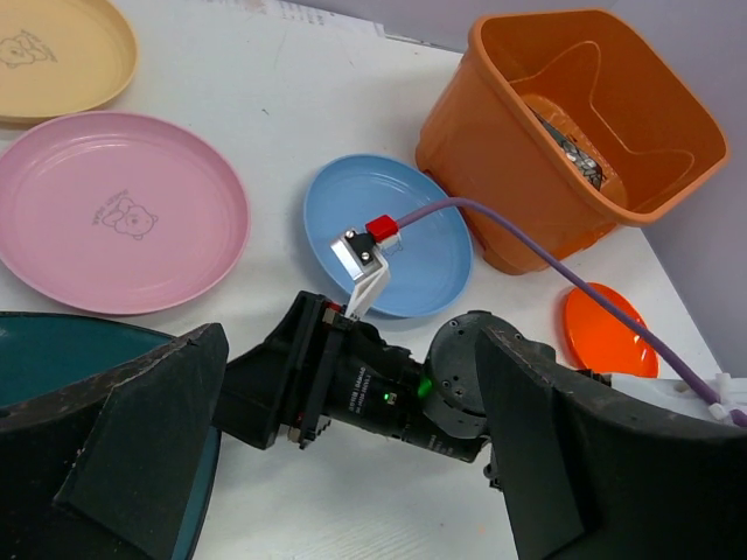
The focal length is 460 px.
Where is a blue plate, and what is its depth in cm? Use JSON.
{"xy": [356, 189], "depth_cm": 51.8}
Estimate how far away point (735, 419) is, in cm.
23.7
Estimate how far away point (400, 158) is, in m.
0.581
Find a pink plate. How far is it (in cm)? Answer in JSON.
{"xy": [125, 212], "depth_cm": 40.2}
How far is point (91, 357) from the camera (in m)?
0.334
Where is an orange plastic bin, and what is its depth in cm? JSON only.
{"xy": [577, 67], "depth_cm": 68.4}
